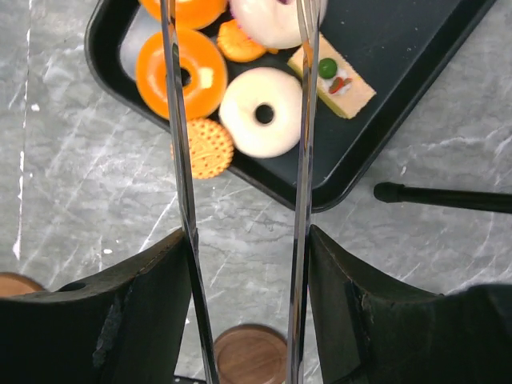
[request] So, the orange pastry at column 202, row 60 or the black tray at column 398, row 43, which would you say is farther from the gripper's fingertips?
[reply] black tray
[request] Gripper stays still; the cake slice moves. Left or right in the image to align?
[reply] left
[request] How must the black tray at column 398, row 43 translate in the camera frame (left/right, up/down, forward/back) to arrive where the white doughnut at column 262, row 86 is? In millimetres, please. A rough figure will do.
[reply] left: 113; down: 42; back: 19
